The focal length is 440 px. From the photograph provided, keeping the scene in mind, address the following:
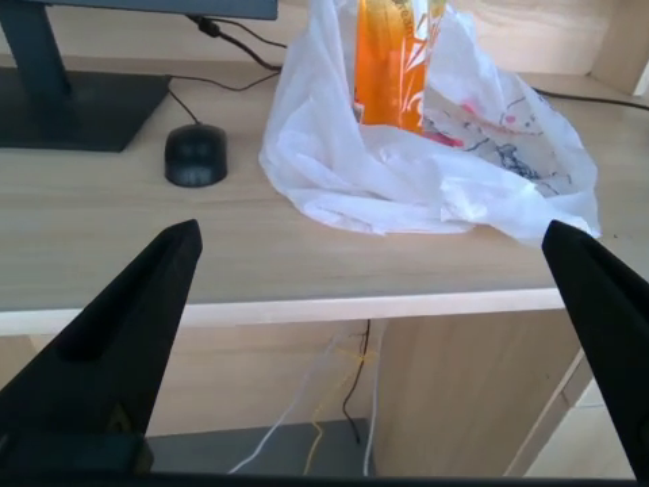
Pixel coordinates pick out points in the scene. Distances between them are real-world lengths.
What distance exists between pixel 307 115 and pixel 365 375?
831 mm

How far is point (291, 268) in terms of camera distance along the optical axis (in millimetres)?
292

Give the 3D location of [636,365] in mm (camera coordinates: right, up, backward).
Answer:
(63, -25, -87)

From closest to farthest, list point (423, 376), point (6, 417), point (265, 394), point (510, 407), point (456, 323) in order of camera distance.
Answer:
point (6, 417) < point (510, 407) < point (456, 323) < point (423, 376) < point (265, 394)

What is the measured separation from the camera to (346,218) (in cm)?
32.5

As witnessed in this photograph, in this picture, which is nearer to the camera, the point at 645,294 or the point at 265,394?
the point at 645,294

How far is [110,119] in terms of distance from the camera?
446mm

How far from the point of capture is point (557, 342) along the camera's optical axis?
0.40 metres

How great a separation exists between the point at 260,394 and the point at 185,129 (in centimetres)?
86.6

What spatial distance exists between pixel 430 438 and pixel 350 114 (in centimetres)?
59.6

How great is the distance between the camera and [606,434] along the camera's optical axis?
43.5 centimetres

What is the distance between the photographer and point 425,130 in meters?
0.48

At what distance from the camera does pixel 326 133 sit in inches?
13.78

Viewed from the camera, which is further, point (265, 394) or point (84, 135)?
point (265, 394)

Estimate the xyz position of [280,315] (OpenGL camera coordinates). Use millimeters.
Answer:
(-26, -44, -270)

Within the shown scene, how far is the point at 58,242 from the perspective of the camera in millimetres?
304

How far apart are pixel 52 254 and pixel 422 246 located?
24.6 cm

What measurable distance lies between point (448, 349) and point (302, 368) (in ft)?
1.65

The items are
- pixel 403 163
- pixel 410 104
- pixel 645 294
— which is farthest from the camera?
pixel 410 104

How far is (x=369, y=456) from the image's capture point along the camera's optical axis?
1125 mm

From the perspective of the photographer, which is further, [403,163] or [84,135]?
[84,135]

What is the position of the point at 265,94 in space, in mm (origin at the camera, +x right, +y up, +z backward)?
(-71, 183, -557)

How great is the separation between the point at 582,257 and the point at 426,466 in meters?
0.76
